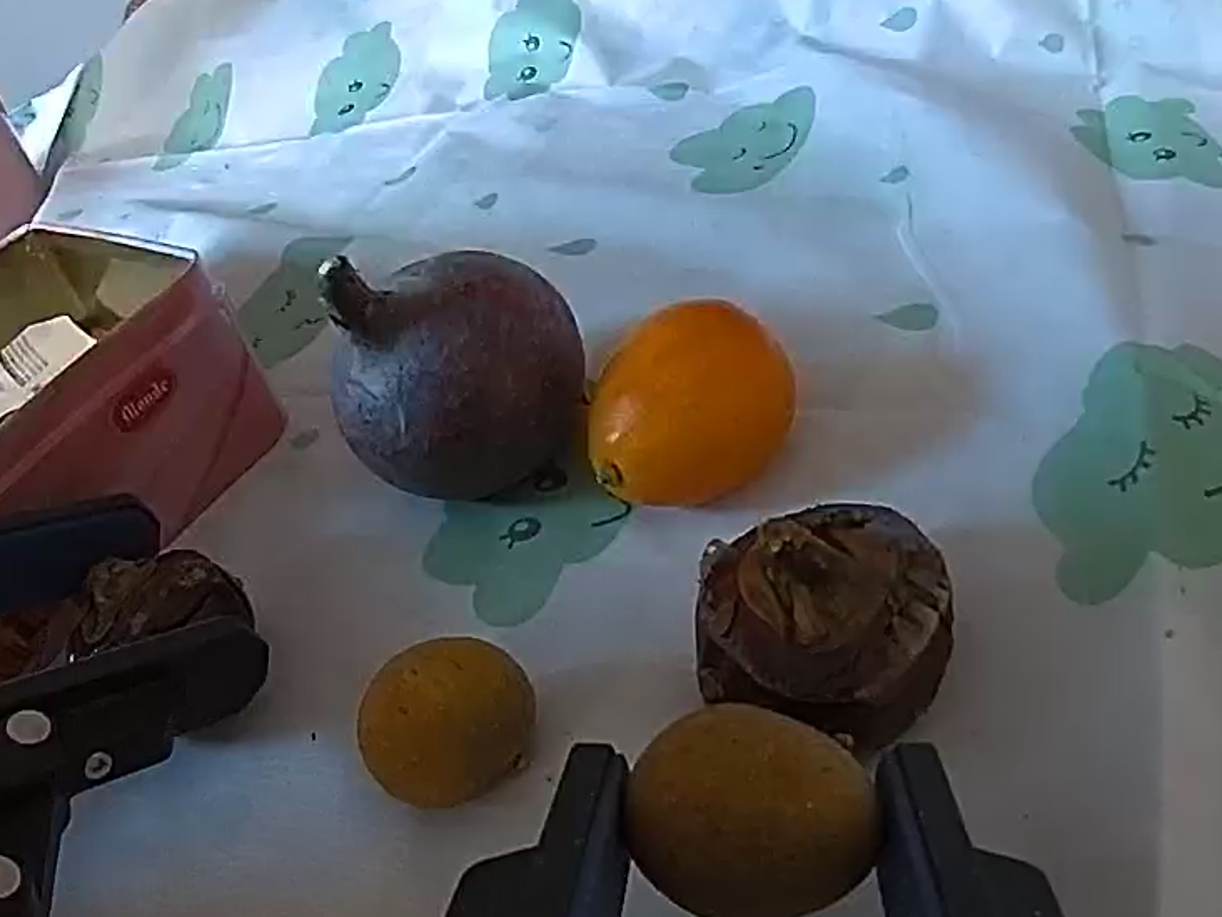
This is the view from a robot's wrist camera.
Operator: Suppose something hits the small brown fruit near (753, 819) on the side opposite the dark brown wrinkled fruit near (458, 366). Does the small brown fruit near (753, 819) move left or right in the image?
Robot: left
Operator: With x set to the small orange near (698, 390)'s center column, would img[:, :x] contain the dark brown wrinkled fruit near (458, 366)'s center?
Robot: yes
